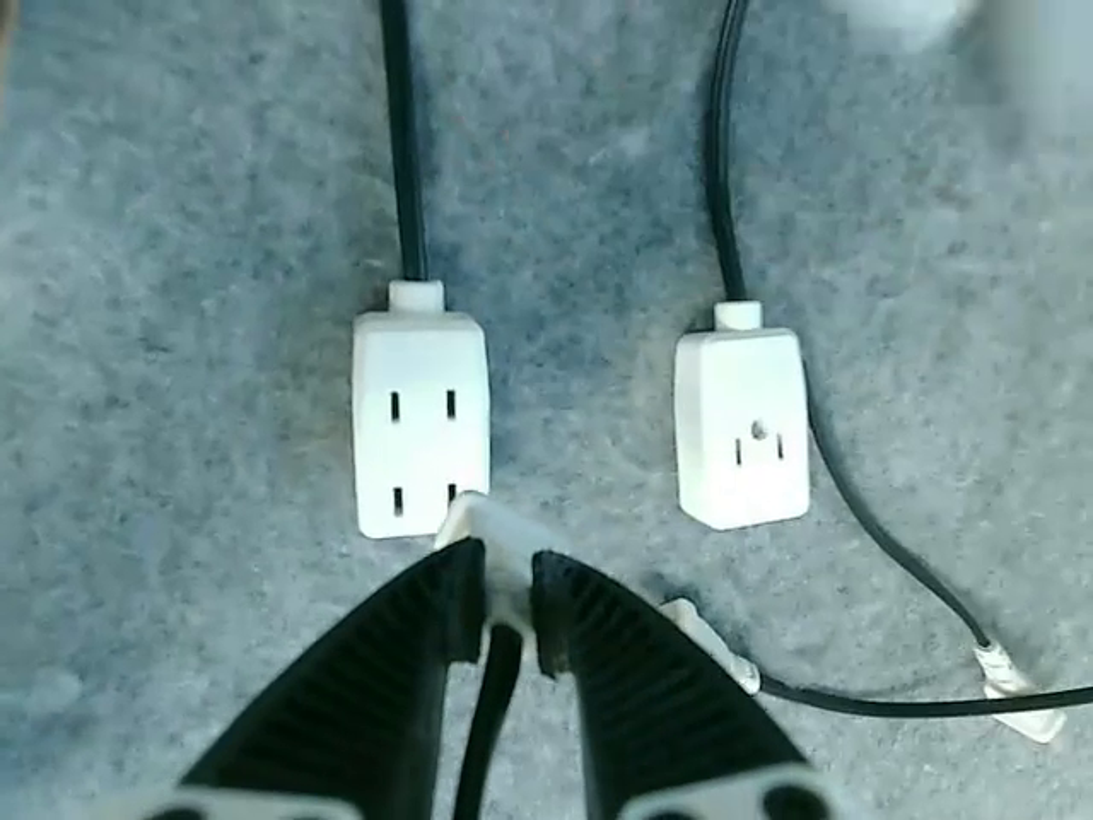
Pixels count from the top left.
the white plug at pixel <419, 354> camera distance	16.3 centimeters
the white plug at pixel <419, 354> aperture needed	2.9 centimeters
